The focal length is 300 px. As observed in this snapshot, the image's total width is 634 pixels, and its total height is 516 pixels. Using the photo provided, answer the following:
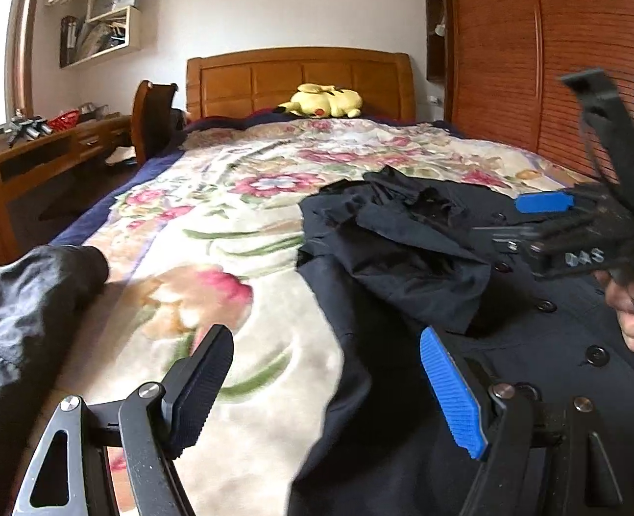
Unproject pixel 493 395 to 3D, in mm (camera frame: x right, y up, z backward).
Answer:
(49, -39, -68)

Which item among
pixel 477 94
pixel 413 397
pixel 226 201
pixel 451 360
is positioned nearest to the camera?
pixel 451 360

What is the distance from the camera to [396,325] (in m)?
0.225

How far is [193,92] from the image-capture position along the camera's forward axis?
1.474 meters

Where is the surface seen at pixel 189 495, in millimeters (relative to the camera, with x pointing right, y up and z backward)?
(-72, -132, -119)

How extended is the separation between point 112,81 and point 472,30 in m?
2.156

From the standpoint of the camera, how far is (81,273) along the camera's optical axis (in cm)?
25.5

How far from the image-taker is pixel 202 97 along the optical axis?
1493 mm

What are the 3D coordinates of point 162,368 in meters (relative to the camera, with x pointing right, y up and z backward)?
(-0.126, -0.090, -0.211)

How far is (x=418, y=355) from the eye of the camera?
204 millimetres

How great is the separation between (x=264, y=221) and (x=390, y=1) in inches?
78.57

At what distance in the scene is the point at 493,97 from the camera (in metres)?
1.110

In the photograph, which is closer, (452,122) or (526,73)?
(526,73)

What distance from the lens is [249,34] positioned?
143.6 cm

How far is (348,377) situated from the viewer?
0.157 m

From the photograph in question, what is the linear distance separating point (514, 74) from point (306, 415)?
1.449 meters

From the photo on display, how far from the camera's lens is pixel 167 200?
59.0cm

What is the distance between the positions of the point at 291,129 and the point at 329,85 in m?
0.527

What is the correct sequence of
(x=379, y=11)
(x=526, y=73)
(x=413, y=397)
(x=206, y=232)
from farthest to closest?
1. (x=379, y=11)
2. (x=526, y=73)
3. (x=206, y=232)
4. (x=413, y=397)

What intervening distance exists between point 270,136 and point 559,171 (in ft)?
3.765

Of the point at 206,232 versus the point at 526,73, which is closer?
the point at 206,232

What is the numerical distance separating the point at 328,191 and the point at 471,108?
1315mm

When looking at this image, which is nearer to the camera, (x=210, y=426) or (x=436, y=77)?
(x=210, y=426)
